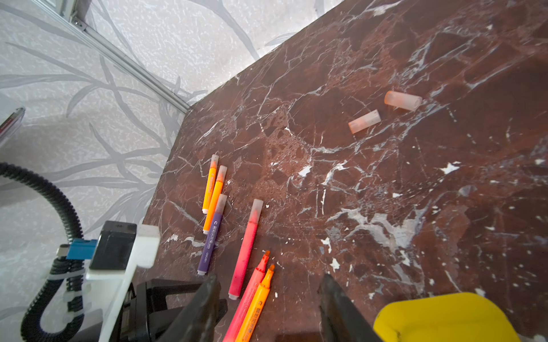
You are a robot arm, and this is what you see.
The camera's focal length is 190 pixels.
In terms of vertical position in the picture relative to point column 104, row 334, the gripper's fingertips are further up.
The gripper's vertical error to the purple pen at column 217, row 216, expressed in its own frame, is 140mm down.
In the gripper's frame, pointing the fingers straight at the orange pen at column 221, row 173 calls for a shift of 91mm to the left and 98mm down.
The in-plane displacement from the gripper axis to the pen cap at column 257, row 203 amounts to 11mm to the left and 93mm down.
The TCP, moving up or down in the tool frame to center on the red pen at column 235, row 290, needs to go 166mm down.
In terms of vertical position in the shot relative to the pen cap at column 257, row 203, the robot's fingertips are further down.
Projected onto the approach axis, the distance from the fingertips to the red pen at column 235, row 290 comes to 107mm.
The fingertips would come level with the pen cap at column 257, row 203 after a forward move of 193mm.
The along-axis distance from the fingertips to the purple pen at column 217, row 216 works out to 222mm.
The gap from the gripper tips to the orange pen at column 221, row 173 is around 329mm.
